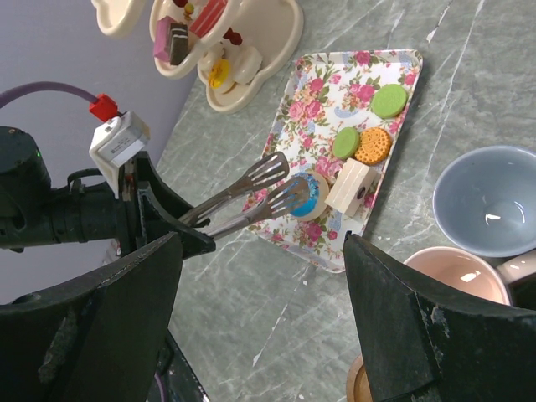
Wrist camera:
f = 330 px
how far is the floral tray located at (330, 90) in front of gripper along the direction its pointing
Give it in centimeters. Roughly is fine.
about 36 cm

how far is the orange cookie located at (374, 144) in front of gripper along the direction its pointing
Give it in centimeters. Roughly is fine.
about 24 cm

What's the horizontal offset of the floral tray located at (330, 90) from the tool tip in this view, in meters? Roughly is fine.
0.09 m to the right

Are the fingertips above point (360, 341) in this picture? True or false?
true

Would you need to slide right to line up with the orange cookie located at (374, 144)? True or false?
true

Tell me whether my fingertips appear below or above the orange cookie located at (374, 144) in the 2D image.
below

